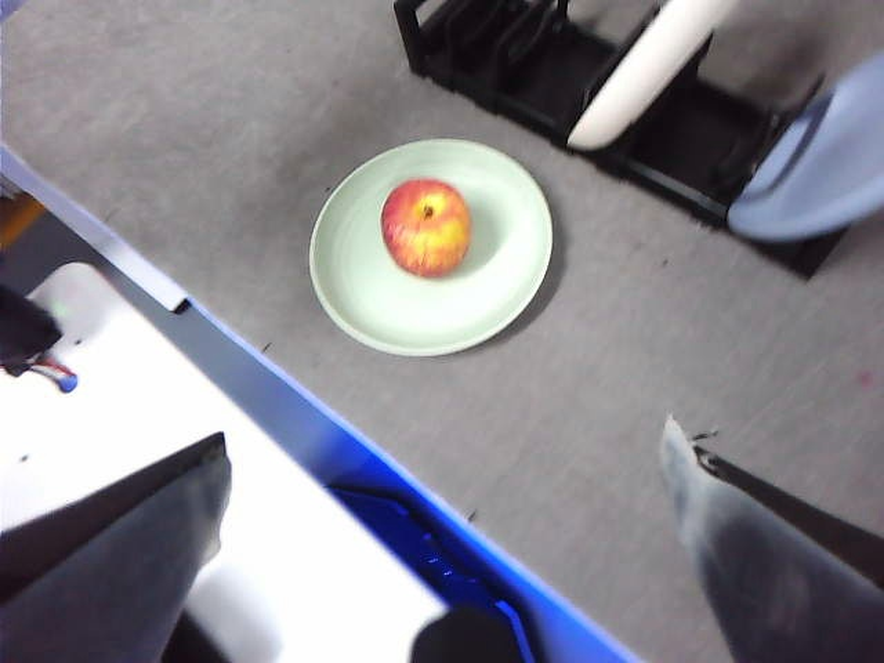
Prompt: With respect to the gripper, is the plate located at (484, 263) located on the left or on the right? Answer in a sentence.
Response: To grasp the plate, the jaws have to slide right.

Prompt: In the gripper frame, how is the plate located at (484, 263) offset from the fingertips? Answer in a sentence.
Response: The TCP reaches the plate located at (484, 263) after a tool-frame translation of 1.0 inches to the right, 2.4 inches down and 15.0 inches forward.

